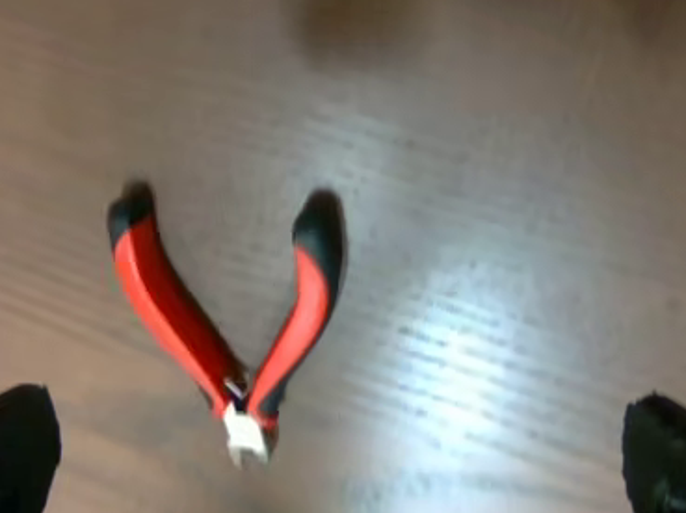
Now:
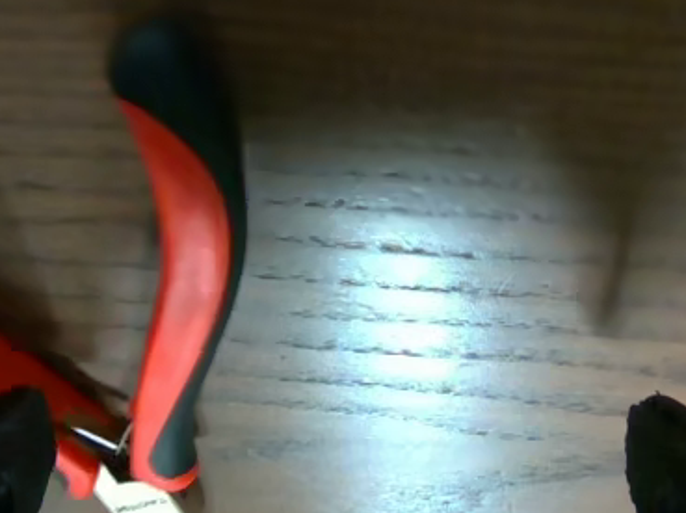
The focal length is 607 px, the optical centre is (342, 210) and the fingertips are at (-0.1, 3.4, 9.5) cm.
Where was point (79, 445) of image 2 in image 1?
[225, 389]
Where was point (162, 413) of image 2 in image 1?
[268, 385]
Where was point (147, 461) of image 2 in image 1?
[255, 407]
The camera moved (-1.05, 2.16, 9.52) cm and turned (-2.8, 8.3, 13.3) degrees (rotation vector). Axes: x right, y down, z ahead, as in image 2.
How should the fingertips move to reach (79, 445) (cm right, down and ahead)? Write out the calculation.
In image 1: (225, 389)
Lens distortion: small
Without the rotation = (225, 389) rotated by (2.8, -8.3, -13.3) degrees = (176, 396)
Shift in x = 176 - 79 = 97 px
Pixels from centre = 176 - 342 = -166 px
Depth = (focal length · move right - pixels from centre · move ahead) / shift = (607 · (-1.05) - (-166) · 9.52) / 97 = (-637.35 - (-1580.32)) / 97 = 942.97 / 97 = 9.7 cm
Right of the camera = (x - centre x) · depth / focal length = (79 - 342) · 9.7 / 607 = -4.2 cm
Down from the camera = (y - centre y) · depth / focal length = (445 - 210) · 9.7 / 607 = 3.8 cm
From the fingertips = (right, down, depth) - fingertips = (-4.2, 3.8, 9.7) - (-0.1, 3.4, 9.5) = (-4.1, 0.4, 0.2) cm
Between the fingers? maybe
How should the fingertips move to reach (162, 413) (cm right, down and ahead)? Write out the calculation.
In image 1: (268, 385)
Lens distortion: small
Without the rotation = (268, 385) rotated by (2.8, -8.3, -13.3) degrees = (219, 380)
Shift in x = 219 - 162 = 57 px
Pixels from centre = 219 - 342 = -123 px
Depth = (focal length · move right - pixels from centre · move ahead) / shift = (607 · (-1.05) - (-123) · 9.52) / 57 = (-637.35 - (-1170.96)) / 57 = 533.61 / 57 = 9.4 cm
Right of the camera = (x - centre x) · depth / focal length = (162 - 342) · 9.4 / 607 = -2.8 cm
Down from the camera = (y - centre y) · depth / focal length = (413 - 210) · 9.4 / 607 = 3.1 cm
From the fingertips = (right, down, depth) - fingertips = (-2.8, 3.1, 9.4) - (-0.1, 3.4, 9.5) = (-2.7, -0.3, -0.1) cm
Between the fingers? maybe
